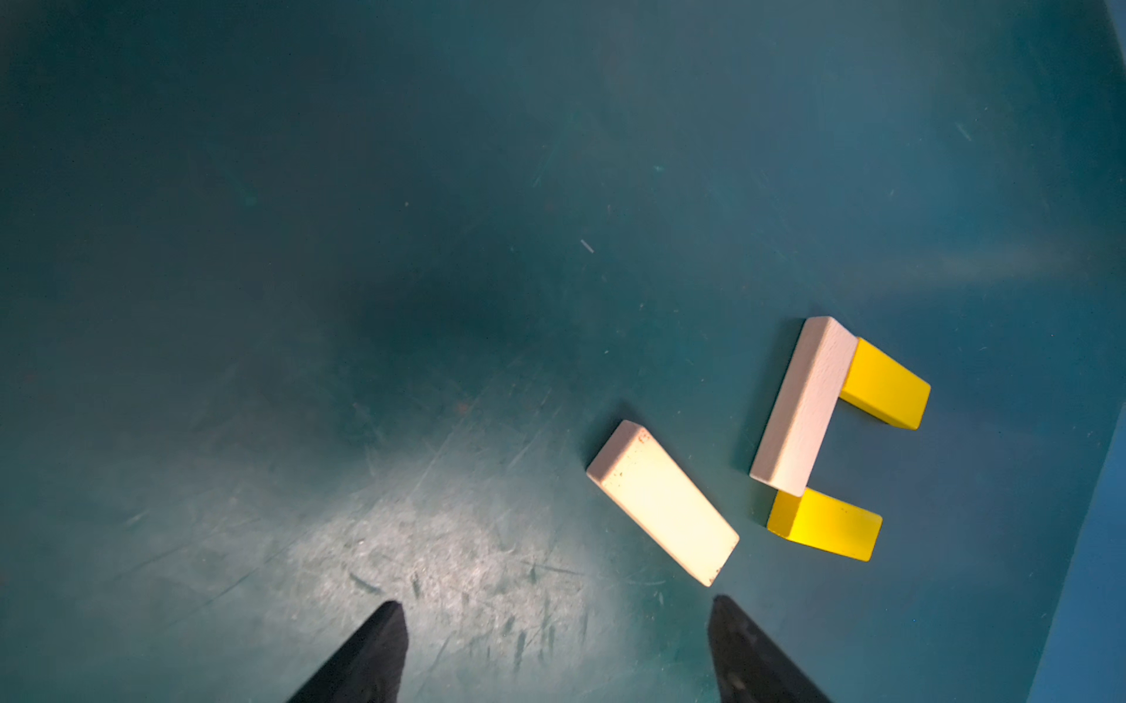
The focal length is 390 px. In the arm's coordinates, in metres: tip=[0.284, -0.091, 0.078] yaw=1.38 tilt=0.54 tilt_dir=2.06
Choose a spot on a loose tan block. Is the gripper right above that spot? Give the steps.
Loose tan block: at (662, 501)
Spot straight below the gripper: (491, 476)
Error right in the image ≈ 0.072 m
Error up in the image ≈ -0.021 m
Image right, in the arm's axes = (cos(yaw), sin(yaw)) = (cos(1.38), sin(1.38)) = (0.190, 0.982)
Image up, in the arm's axes = (-sin(yaw), cos(yaw)) = (-0.982, 0.190)
Move = error right × image right + error up × image up = 0.072 × (0.190, 0.982) + (-0.021) × (-0.982, 0.190) = (0.034, 0.067) m
Target = tip + move = (0.284, -0.091) + (0.034, 0.067) = (0.318, -0.024) m
Length of the move = √(0.034² + 0.067²) = 0.075 m
Lined up (within 0.02 m)? 0.075 ≥ 0.02, so no
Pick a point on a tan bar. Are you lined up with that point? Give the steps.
Tan bar: at (801, 405)
Spot straight below the gripper: (491, 476)
Error right in the image ≈ 0.157 m
Error up in the image ≈ 0.012 m
Image right, in the arm's axes = (cos(yaw), sin(yaw)) = (cos(1.38), sin(1.38)) = (0.190, 0.982)
Image up, in the arm's axes = (-sin(yaw), cos(yaw)) = (-0.982, 0.190)
Move = error right × image right + error up × image up = 0.157 × (0.190, 0.982) + 0.012 × (-0.982, 0.190) = (0.018, 0.156) m
Target = tip + move = (0.284, -0.091) + (0.018, 0.156) = (0.302, 0.065) m
Length of the move = √(0.018² + 0.156²) = 0.157 m
Lined up (within 0.02 m)? 0.157 ≥ 0.02, so no
